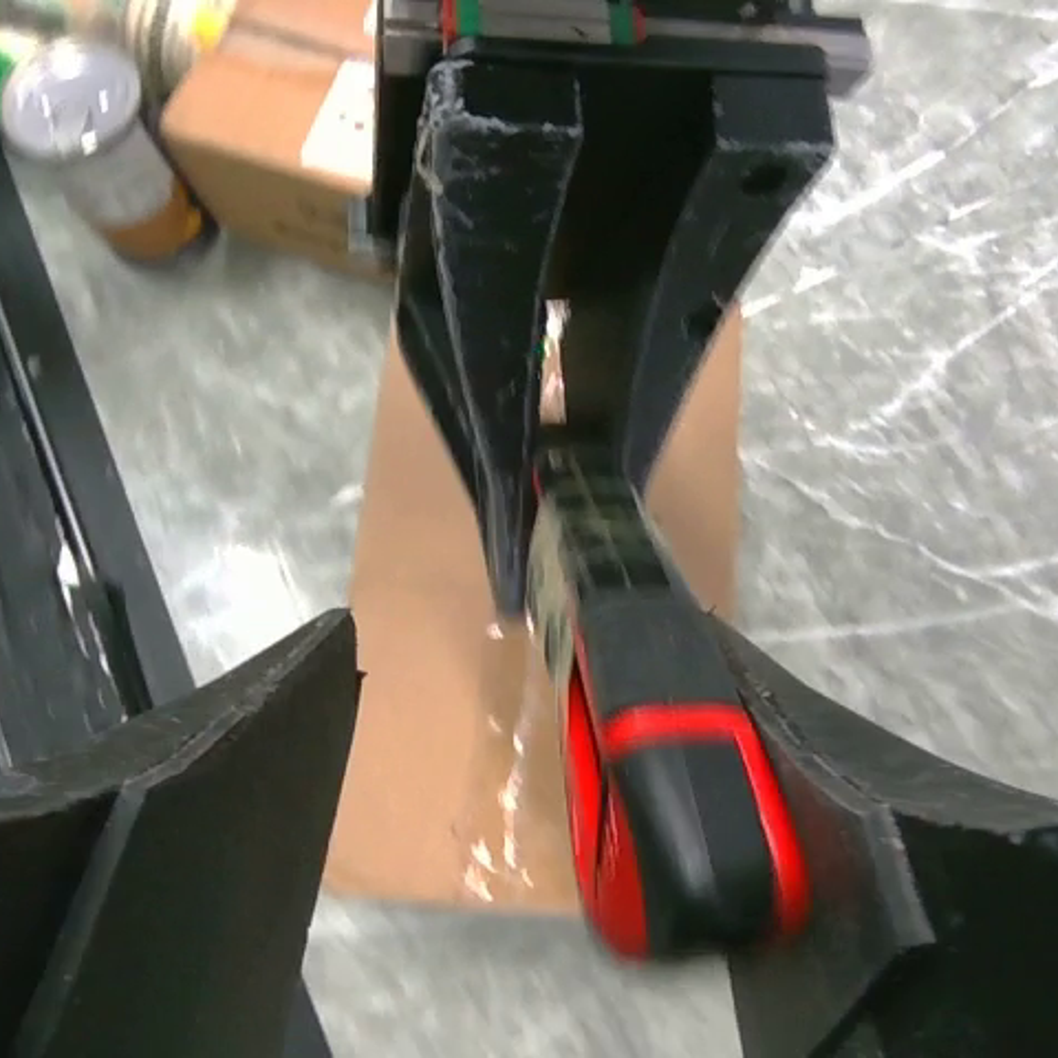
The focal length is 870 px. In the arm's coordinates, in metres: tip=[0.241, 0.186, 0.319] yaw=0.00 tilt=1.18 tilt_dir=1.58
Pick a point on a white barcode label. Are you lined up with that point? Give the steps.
White barcode label: at (338, 144)
Where the gripper would land if lowered vertically: (552, 727)
Gap right in the image ≈ -0.111 m
Gap up in the image ≈ 0.292 m
Image right, in the arm's axes = (cos(yaw), sin(yaw)) = (cos(0.00), sin(0.00)) = (1.000, 0.000)
Image up, in the arm's axes = (-sin(yaw), cos(yaw)) = (0.000, 1.000)
Move = gap right × image right + gap up × image up = -0.111 × (1.000, 0.000) + 0.292 × (0.000, 1.000) = (-0.111, 0.292) m
Target = tip + move = (0.241, 0.186) + (-0.111, 0.292) = (0.130, 0.478) m
Length of the move = √((-0.111)² + 0.292²) = 0.312 m
Lined up (within 0.02 m)? 0.312 ≥ 0.02, so no
